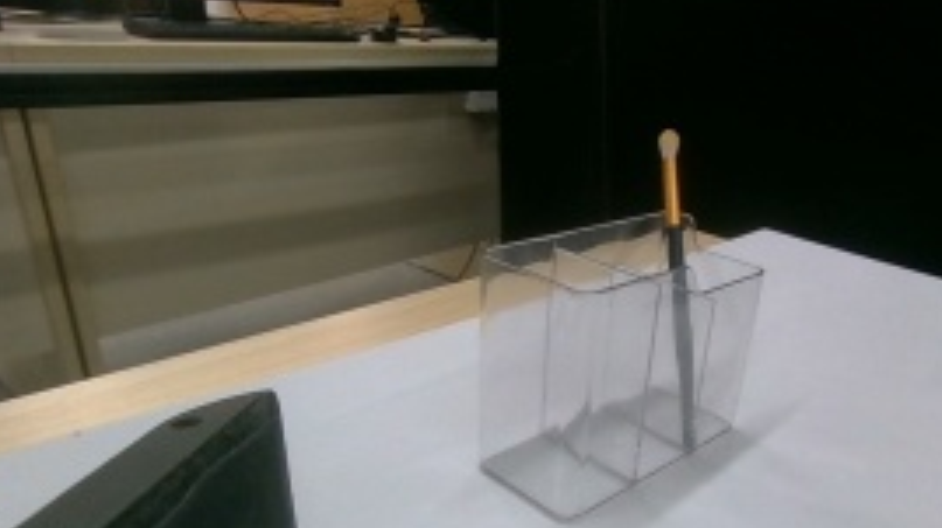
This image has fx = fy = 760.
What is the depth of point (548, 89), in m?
1.413
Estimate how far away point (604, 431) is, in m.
0.303
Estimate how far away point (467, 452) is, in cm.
35.0
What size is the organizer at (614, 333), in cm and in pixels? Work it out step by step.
Physical span ~ 12.7 cm
Edges: (621, 222), (621, 491)
Apparent span = 491 - 222 = 269 px
